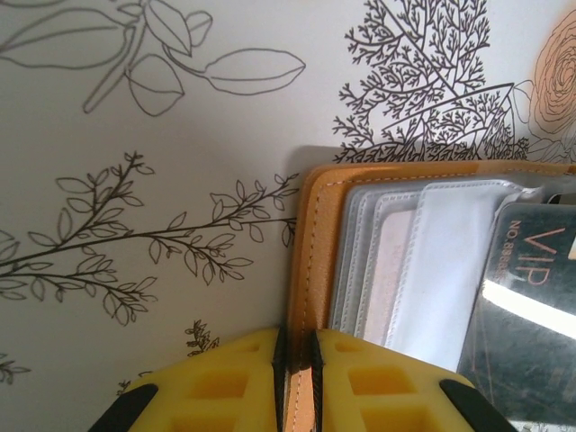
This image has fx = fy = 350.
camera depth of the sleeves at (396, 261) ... 88 mm.
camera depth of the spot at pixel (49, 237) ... 60 mm.
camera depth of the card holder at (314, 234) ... 82 mm.
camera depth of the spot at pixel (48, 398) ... 70 mm.
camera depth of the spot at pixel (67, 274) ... 64 mm.
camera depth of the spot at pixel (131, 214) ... 65 mm.
